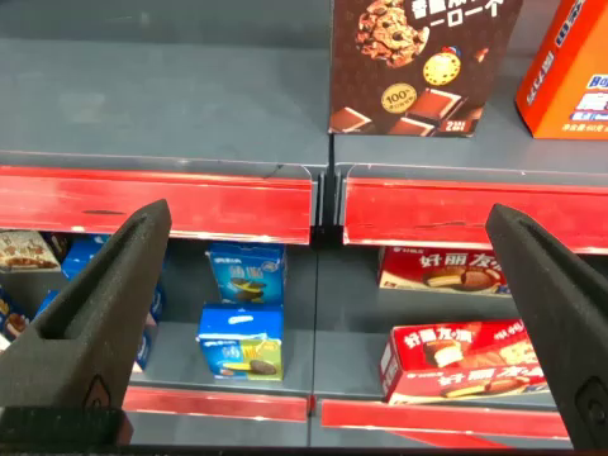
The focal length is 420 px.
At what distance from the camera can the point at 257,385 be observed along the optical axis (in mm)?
548

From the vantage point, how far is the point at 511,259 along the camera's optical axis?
0.109 m

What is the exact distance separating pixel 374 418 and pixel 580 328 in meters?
0.516

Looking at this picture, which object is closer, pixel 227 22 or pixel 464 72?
pixel 464 72

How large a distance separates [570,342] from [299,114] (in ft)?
0.725

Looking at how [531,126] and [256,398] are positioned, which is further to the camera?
[256,398]

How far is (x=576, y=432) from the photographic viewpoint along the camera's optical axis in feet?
0.274

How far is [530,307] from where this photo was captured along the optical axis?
10.0 centimetres

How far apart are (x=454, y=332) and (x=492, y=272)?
0.154m

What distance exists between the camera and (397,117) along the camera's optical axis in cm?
24.7

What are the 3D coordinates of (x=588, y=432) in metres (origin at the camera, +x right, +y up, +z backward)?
(0.055, -0.040, -0.080)

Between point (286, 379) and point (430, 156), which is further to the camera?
point (286, 379)

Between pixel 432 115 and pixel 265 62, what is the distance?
0.143 metres

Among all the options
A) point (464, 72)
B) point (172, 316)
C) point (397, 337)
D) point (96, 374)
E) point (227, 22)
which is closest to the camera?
point (96, 374)

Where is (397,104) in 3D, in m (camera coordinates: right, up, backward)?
(0.054, 0.072, -0.241)

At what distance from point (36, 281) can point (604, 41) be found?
2.325 feet

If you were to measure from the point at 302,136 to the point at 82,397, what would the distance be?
0.691 ft

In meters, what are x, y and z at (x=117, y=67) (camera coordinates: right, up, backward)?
(-0.141, 0.121, -0.309)

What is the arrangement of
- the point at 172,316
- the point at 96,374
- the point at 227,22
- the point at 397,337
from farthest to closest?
the point at 172,316
the point at 397,337
the point at 227,22
the point at 96,374

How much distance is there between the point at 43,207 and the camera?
254 mm

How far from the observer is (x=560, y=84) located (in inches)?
9.00

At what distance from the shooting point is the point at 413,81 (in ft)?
0.755

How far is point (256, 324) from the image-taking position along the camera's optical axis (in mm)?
479
